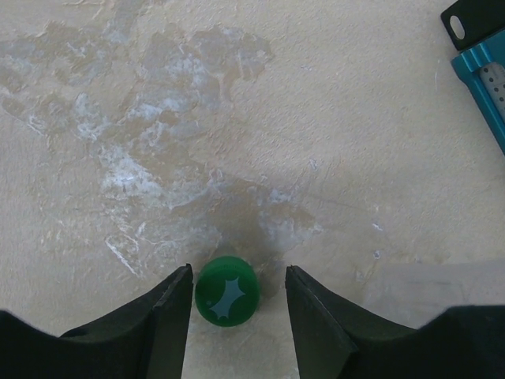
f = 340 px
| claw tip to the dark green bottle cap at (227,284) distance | 6 mm |
